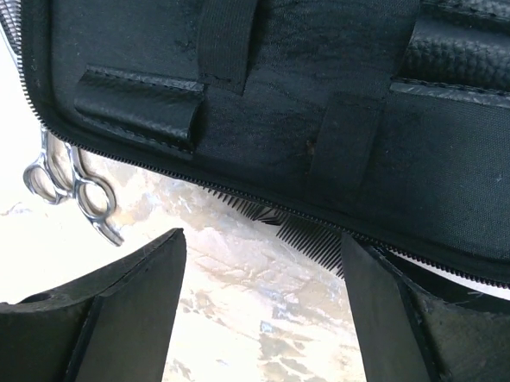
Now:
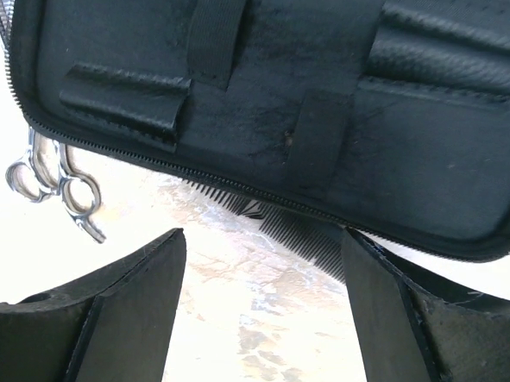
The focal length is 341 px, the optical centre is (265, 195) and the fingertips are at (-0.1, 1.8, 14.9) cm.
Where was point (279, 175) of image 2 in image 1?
[300, 187]
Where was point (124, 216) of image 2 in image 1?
[140, 220]
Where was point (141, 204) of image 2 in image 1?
[156, 208]
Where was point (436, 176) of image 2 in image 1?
[479, 190]
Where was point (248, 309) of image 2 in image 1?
[269, 317]
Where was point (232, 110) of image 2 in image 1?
[249, 116]
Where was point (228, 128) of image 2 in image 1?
[245, 136]
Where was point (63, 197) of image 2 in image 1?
[79, 200]
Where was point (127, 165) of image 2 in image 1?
[142, 170]
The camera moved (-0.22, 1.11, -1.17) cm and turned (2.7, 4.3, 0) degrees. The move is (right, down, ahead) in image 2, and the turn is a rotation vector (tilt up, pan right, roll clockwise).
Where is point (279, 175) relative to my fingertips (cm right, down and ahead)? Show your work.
Same point in image 1: (300, 187)
Lens distortion: small
With the camera's turn undone = (300, 187) rotated by (-2.7, -4.3, 0) degrees = (274, 203)
Shift in y = 203 − 175 = 28 px
Pixels from centre = 203 − 195 = 8 px
Depth = (focal length × move down − pixels from centre × move ahead) ÷ shift = (341 × 1.11 − 8 × (-1.17)) ÷ 28 = (378.51 − (-9.36)) ÷ 28 = 387.87 ÷ 28 = 13.9 cm
Right of the camera = (x − centre x) × depth ÷ focal length = (279 − 265) × 13.9 ÷ 341 = 0.6 cm
Down from the camera = (y − centre y) × depth ÷ focal length = (175 − 195) × 13.9 ÷ 341 = -0.8 cm
From the fingertips = (right, down, depth) − fingertips = (0.6, -0.8, 13.9) − (-0.1, 1.8, 14.9) = (0.7, -2.6, -1.0) cm
Would closing now pinch that exact spot? no
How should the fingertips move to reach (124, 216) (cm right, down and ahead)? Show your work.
Same point in image 1: (140, 220)
Lens distortion: small
With the camera's turn undone = (140, 220) rotated by (-2.7, -4.3, 0) degrees = (109, 237)
Shift in y = 237 − 216 = 21 px
Pixels from centre = 237 − 195 = 42 px
Depth = (focal length × move down − pixels from centre × move ahead) ÷ shift = (341 × 1.11 − 42 × (-1.17)) ÷ 21 = (378.51 − (-49.14)) ÷ 21 = 427.65 ÷ 21 = 20.4 cm
Right of the camera = (x − centre x) × depth ÷ focal length = (124 − 265) × 20.4 ÷ 341 = -8.4 cm
Down from the camera = (y − centre y) × depth ÷ focal length = (216 − 195) × 20.4 ÷ 341 = 1.3 cm
From the fingertips = (right, down, depth) − fingertips = (-8.4, 1.3, 20.4) − (-0.1, 1.8, 14.9) = (-8.3, -0.5, 5.5) cm
Would closing now pinch that exact spot? no
